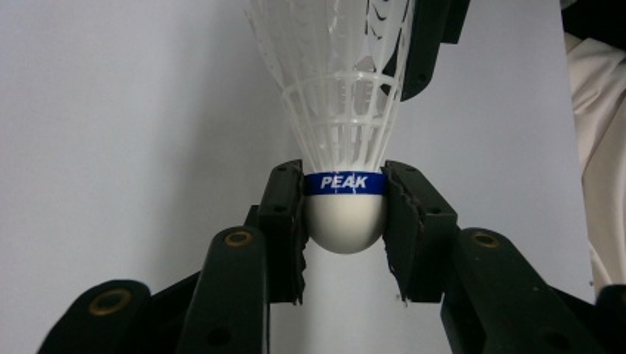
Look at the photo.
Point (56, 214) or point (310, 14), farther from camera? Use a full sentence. Out of point (56, 214) and point (310, 14), the one further from the camera is point (56, 214).
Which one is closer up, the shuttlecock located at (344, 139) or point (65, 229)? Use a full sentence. In the comparison between the shuttlecock located at (344, 139) and point (65, 229), the closer to the camera is the shuttlecock located at (344, 139).
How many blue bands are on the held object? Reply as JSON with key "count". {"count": 1}
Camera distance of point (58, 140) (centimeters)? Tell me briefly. The camera is separated from point (58, 140) by 20.5 cm.
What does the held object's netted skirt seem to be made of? It seems to be made of white, translucent plastic.
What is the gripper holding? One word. Shuttlecock
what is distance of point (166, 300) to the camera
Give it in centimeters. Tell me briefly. The camera is separated from point (166, 300) by 6.5 cm.
